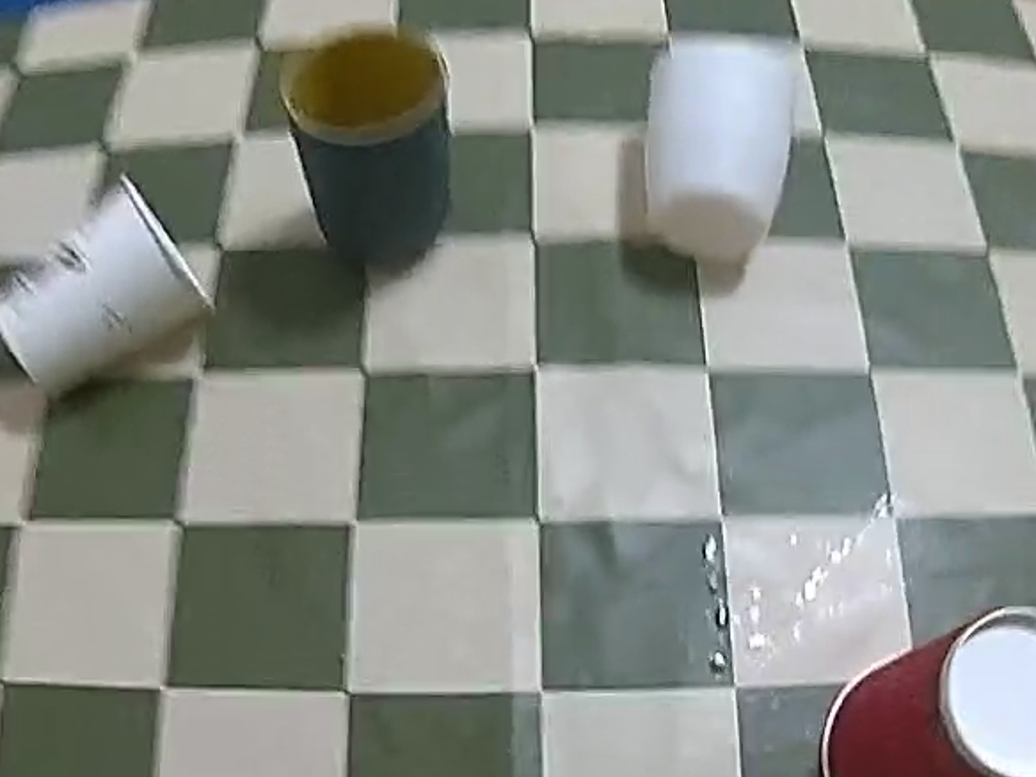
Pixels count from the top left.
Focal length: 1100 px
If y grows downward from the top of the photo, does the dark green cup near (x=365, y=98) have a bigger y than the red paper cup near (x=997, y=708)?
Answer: no
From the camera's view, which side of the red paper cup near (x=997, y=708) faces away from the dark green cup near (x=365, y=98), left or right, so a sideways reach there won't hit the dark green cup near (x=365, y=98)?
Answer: right
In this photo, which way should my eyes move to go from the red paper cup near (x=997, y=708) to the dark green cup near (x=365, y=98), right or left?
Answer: left
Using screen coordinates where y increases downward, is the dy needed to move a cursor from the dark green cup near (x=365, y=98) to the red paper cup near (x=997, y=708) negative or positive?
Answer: positive
